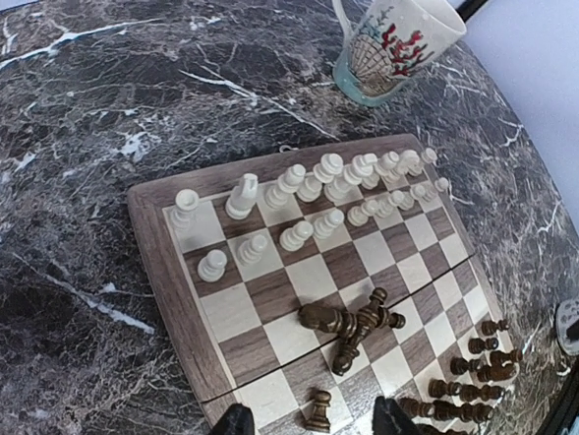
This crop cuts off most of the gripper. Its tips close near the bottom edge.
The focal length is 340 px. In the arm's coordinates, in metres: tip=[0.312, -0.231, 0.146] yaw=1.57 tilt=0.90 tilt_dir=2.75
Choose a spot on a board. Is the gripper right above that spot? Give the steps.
Board: pixel (243, 346)
Where the gripper would land: (234, 393)
Error right in the image ≈ 0.005 m
Error up in the image ≈ 0.029 m
Image right, in the arm's axes = (cos(yaw), sin(yaw)) = (cos(1.57), sin(1.57)) = (0.001, 1.000)
Image up, in the arm's axes = (-sin(yaw), cos(yaw)) = (-1.000, 0.001)
Move = error right × image right + error up × image up = 0.005 × (0.001, 1.000) + 0.029 × (-1.000, 0.001) = (-0.029, 0.005) m
Target = tip + move = (0.312, -0.231) + (-0.029, 0.005) = (0.283, -0.226) m
Distance to move = √((-0.029)² + 0.005²) = 0.029 m
Lined up (within 0.02 m)? 0.029 ≥ 0.02, so no
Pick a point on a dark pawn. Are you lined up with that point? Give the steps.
Dark pawn: pixel (477, 344)
Where the gripper would land: (234, 393)
Error right in the image ≈ 0.213 m
Error up in the image ≈ 0.025 m
Image right, in the arm's axes = (cos(yaw), sin(yaw)) = (cos(1.57), sin(1.57)) = (0.001, 1.000)
Image up, in the arm's axes = (-sin(yaw), cos(yaw)) = (-1.000, 0.001)
Move = error right × image right + error up × image up = 0.213 × (0.001, 1.000) + 0.025 × (-1.000, 0.001) = (-0.025, 0.213) m
Target = tip + move = (0.312, -0.231) + (-0.025, 0.213) = (0.287, -0.018) m
Distance to move = √((-0.025)² + 0.213²) = 0.214 m
Lined up (within 0.02 m)? 0.214 ≥ 0.02, so no
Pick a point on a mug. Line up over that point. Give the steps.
Mug: pixel (400, 34)
Where the gripper would land: (234, 393)
Error right in the image ≈ 0.109 m
Error up in the image ≈ 0.286 m
Image right, in the arm's axes = (cos(yaw), sin(yaw)) = (cos(1.57), sin(1.57)) = (0.001, 1.000)
Image up, in the arm's axes = (-sin(yaw), cos(yaw)) = (-1.000, 0.001)
Move = error right × image right + error up × image up = 0.109 × (0.001, 1.000) + 0.286 × (-1.000, 0.001) = (-0.286, 0.109) m
Target = tip + move = (0.312, -0.231) + (-0.286, 0.109) = (0.026, -0.122) m
Distance to move = √((-0.286)² + 0.109²) = 0.306 m
Lined up to begin with (within 0.02 m)? 0.306 ≥ 0.02, so no
